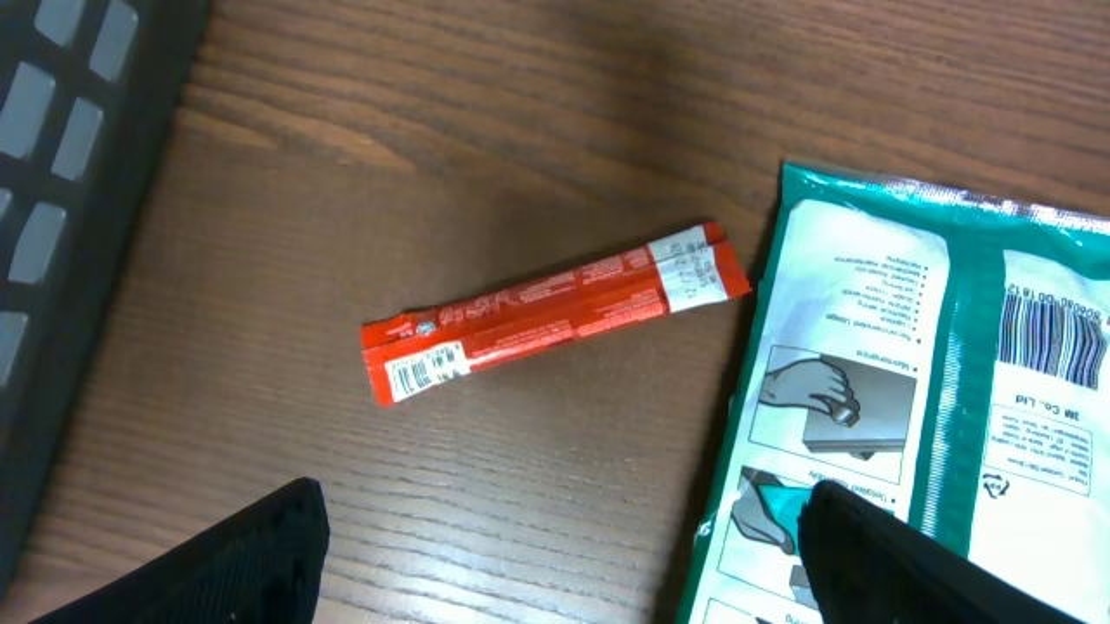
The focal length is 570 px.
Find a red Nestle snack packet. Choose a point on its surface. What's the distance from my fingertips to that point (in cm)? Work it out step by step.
Where the fingertips would meet: pixel (552, 512), depth ≈ 9.5 cm
Red Nestle snack packet: pixel (429, 345), depth ≈ 22.9 cm
Ahead = object depth - fingertip depth = 22.9 - 9.5 = 13.4 cm
Right of the fingertips ≈ -5.2 cm
Down from the fingertips ≈ -2.0 cm
Total distance = √(ahead² + right² + down²) = √(13.4² + (-5.2)² + (-2.0)²) = 14.5 cm
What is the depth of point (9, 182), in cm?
16.4
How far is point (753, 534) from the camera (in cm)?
19.8
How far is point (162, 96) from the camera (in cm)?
22.6
